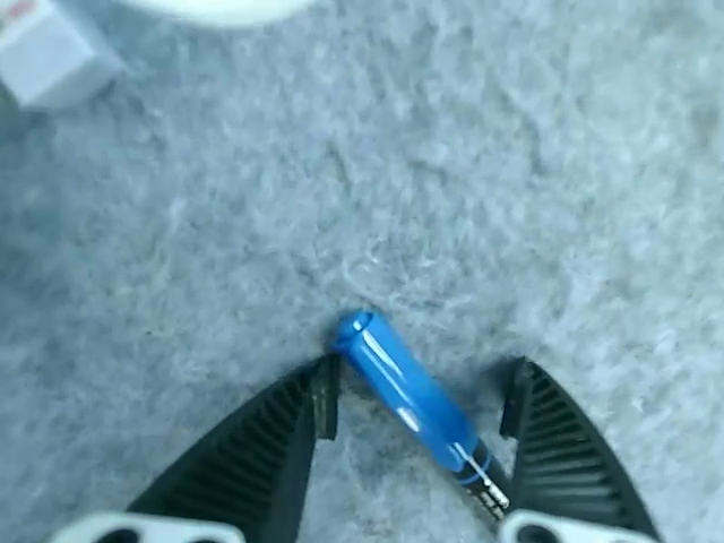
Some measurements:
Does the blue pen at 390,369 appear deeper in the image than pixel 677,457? No
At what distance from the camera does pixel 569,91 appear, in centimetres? 10.7 cm
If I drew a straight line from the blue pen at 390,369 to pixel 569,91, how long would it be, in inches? 2.7 in
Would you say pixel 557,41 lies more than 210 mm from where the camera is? No
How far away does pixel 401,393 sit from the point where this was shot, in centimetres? 10.8 cm
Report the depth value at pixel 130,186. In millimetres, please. 104 mm
